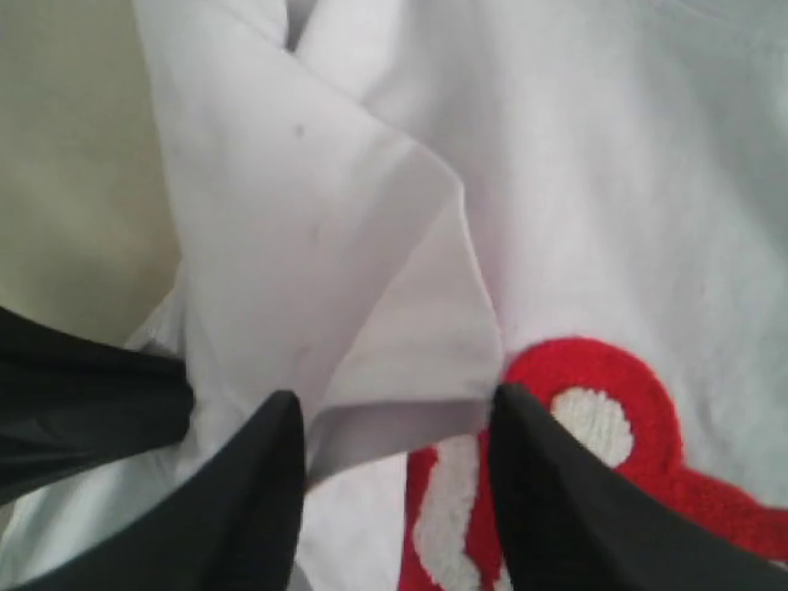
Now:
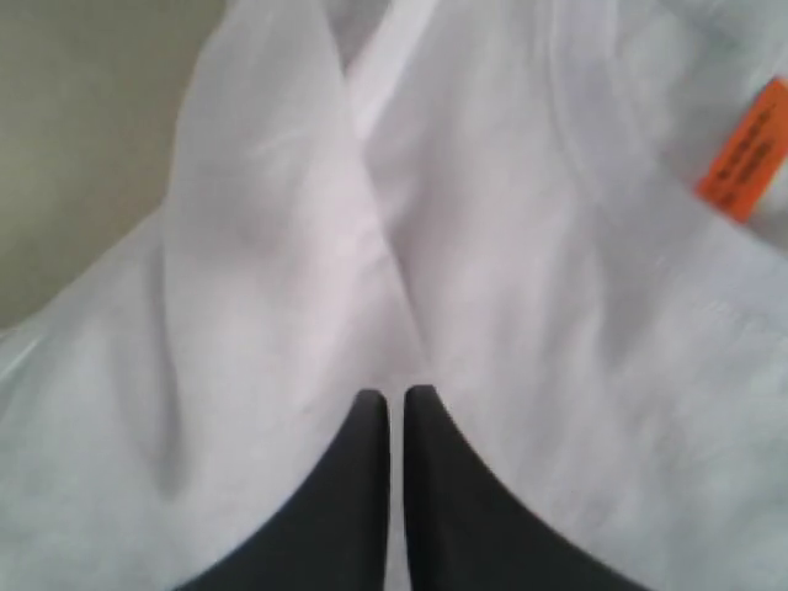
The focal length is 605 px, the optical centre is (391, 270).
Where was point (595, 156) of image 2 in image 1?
[616, 39]
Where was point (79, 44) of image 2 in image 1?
[94, 140]
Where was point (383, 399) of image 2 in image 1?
on the gripper
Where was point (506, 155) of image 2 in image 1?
[512, 81]
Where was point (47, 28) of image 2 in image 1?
[66, 137]
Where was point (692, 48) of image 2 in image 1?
out of view
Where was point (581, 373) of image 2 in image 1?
[680, 301]
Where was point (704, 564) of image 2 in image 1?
out of view
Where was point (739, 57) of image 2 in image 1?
out of view
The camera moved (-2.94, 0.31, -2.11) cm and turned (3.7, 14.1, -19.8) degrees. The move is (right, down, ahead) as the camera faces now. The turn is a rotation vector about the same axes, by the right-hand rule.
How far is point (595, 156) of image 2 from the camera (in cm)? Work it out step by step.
Same point in image 1: (616, 39)
Lens distortion: small
Without the rotation = (616, 39) rotated by (-3.7, -14.1, 19.8) degrees = (510, 154)
Parallax in x = 510 − 595 = -85 px
Pixels from centre = 510 − 391 = 119 px
Depth = (focal length × move right − pixels from centre × move ahead) ÷ parallax = (605 × (-2.94) − 119 × (-2.11)) ÷ (-85) = (-1778.7 − (-251.09)) ÷ (-85) = -1527.61 ÷ (-85) = 18.0 cm
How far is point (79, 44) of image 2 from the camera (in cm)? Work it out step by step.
Same point in image 1: (94, 140)
Lens distortion: small
Without the rotation = (94, 140) rotated by (-3.7, -14.1, 19.8) degrees = (-40, 29)
Parallax in x = -40 − 79 = -119 px
Pixels from centre = -40 − 391 = -431 px
Depth = (focal length × move right − pixels from centre × move ahead) ÷ parallax = (605 × (-2.94) − (-431) × (-2.11)) ÷ (-119) = (-1778.7 − 909.41) ÷ (-119) = -2688.11 ÷ (-119) = 22.6 cm
